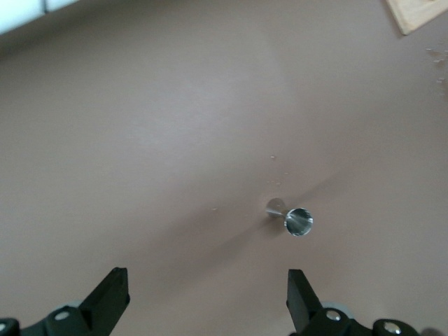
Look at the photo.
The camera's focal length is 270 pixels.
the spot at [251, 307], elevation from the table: 0.0 in.
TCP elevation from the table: 14.4 in.
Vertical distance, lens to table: 20.6 in.
